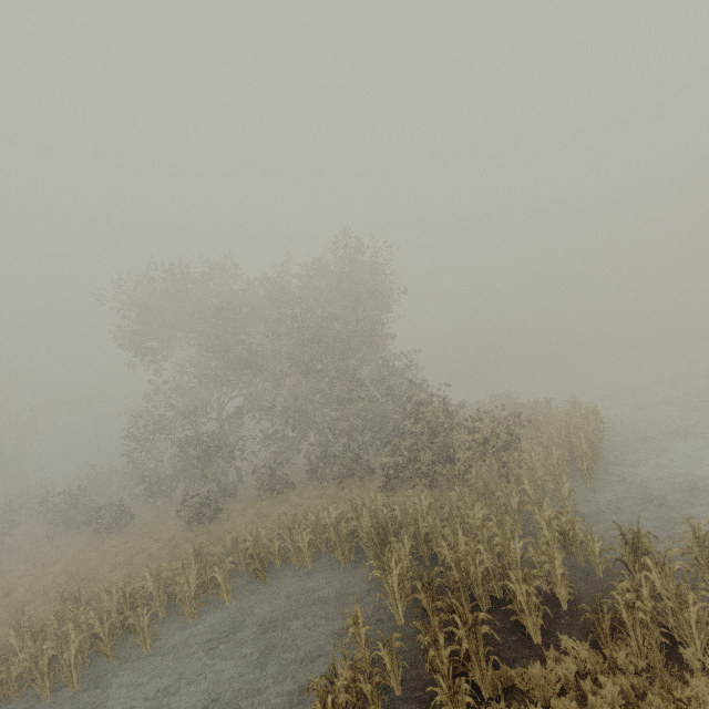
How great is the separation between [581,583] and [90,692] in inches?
541

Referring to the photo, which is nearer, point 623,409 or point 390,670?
point 390,670

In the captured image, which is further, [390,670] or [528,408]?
[528,408]

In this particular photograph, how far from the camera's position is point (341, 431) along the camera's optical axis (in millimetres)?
22688

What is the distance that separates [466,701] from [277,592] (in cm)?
850

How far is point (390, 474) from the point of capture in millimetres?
17984

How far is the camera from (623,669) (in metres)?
6.90

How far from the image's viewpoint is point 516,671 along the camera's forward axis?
671 cm

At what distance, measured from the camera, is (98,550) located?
20719mm

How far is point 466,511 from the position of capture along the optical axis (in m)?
11.7

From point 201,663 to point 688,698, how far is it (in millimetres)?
11077

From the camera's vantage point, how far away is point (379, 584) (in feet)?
37.8

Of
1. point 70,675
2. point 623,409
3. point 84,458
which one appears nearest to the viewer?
point 70,675

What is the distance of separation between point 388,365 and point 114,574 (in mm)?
18384

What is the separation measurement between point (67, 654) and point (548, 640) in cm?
1283

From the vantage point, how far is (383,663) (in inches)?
283

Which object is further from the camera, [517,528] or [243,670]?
[517,528]

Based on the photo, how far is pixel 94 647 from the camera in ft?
34.8

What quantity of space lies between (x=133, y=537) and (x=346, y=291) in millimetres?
20098

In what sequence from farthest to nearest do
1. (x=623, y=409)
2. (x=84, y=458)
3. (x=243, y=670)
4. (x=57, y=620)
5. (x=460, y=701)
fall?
(x=84, y=458) > (x=623, y=409) > (x=57, y=620) > (x=243, y=670) > (x=460, y=701)

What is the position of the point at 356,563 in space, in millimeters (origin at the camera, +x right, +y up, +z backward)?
(61, -7718, -13102)
